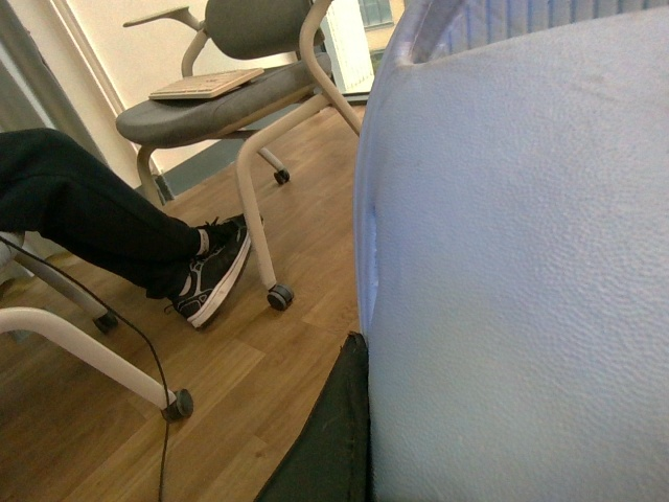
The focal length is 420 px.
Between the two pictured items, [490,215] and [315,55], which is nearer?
[490,215]

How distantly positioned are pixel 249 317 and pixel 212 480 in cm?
37.2

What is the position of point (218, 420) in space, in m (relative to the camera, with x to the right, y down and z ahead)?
(-0.204, 0.289, 0.734)

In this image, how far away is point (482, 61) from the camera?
0.07 metres

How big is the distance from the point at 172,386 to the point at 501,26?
88.7 cm

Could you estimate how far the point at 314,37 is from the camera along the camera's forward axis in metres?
0.79

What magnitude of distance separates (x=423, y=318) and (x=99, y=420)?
3.114 ft

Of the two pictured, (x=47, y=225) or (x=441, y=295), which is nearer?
(x=441, y=295)

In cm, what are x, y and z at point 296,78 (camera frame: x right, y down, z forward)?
(-7.6, -35.7, 83.3)

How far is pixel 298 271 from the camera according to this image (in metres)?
1.05

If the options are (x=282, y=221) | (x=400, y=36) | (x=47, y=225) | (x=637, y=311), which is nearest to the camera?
(x=637, y=311)

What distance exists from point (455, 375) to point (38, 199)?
825 millimetres

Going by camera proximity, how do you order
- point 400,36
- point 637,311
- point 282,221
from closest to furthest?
point 637,311 < point 400,36 < point 282,221

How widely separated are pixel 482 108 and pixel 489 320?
3.4 cm

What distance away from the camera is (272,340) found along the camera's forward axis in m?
0.87

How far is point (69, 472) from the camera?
737 mm

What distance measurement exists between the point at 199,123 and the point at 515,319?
864 millimetres

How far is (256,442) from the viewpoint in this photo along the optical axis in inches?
26.72

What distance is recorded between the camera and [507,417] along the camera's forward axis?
61 millimetres

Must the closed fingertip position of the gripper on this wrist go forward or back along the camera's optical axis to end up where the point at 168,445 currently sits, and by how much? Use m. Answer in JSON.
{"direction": "forward", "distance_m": 0.620}

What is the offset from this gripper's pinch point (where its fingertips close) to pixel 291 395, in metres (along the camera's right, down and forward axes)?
(-0.085, 0.224, 0.636)

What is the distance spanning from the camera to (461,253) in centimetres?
6.5

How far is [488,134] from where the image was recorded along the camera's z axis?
2.60 inches

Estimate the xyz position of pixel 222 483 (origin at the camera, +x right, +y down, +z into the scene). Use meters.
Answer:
(-0.172, 0.348, 0.637)

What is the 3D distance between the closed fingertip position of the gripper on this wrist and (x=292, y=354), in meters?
0.75

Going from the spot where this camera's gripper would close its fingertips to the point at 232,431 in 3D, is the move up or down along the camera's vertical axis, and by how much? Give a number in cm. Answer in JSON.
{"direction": "down", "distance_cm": 27.6}
